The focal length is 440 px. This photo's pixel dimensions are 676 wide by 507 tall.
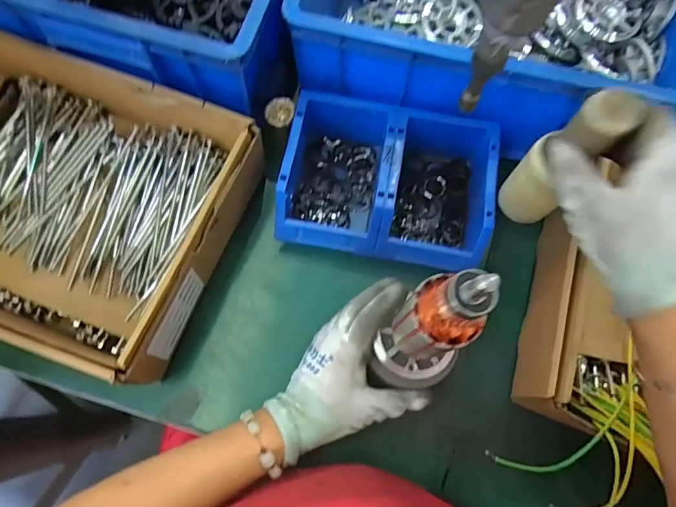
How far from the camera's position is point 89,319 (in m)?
0.418

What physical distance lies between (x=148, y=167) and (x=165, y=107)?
64 millimetres

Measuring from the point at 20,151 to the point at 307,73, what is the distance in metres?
0.312

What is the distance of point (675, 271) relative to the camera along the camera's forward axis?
10.65 inches

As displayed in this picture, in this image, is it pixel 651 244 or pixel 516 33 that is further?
pixel 651 244

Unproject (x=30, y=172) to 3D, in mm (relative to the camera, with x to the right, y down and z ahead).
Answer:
(-317, -83, 458)

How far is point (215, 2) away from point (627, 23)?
0.461 metres

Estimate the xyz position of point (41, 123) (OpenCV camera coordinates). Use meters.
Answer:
(-0.322, -0.141, 0.481)

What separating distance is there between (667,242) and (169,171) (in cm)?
43.0

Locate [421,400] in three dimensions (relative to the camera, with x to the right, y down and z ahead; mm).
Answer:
(73, 128, 385)

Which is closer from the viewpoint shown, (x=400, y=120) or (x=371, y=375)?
(x=371, y=375)

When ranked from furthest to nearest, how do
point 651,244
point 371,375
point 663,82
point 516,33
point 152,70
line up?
point 663,82 → point 152,70 → point 371,375 → point 651,244 → point 516,33

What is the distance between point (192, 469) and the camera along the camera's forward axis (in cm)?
34.2

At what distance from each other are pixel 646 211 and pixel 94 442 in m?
1.058

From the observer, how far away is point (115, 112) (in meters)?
0.485

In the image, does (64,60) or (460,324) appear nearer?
(460,324)

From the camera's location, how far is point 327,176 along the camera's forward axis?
20.21 inches

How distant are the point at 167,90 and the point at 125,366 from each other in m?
0.270

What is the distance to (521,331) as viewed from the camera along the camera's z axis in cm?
46.4

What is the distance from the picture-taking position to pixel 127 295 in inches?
16.57

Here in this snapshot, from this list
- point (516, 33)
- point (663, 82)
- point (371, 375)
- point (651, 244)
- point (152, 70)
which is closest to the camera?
point (516, 33)

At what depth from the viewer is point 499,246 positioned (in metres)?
0.487

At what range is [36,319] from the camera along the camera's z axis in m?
0.443
